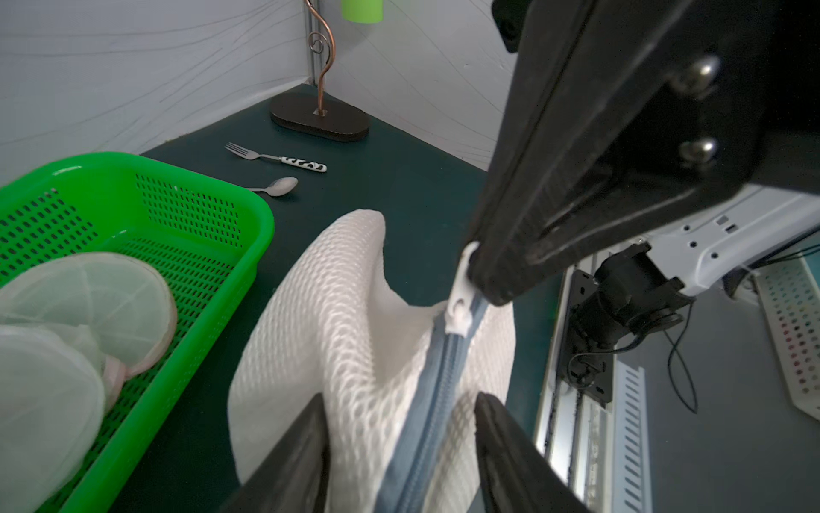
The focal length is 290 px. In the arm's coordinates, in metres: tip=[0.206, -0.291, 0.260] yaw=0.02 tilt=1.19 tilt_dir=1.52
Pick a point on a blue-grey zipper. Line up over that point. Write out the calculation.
Blue-grey zipper: at (439, 377)
Spot straight below the gripper: (405, 410)
Gap right in the image ≈ 0.005 m
Gap up in the image ≈ 0.002 m
Image right, in the arm's axes = (cos(yaw), sin(yaw)) = (cos(0.02), sin(0.02)) = (1.000, 0.020)
Image up, in the arm's axes = (-sin(yaw), cos(yaw)) = (-0.020, 1.000)
Move = gap right * image right + gap up * image up = 0.005 * (1.000, 0.020) + 0.002 * (-0.020, 1.000) = (0.005, 0.002) m
Target = tip + move = (0.206, -0.291) + (0.005, 0.002) = (0.211, -0.289) m
Distance to move = sqrt(0.005^2 + 0.002^2) = 0.005 m
Lined up before the move (within 0.02 m)? 0.005 < 0.02, so yes
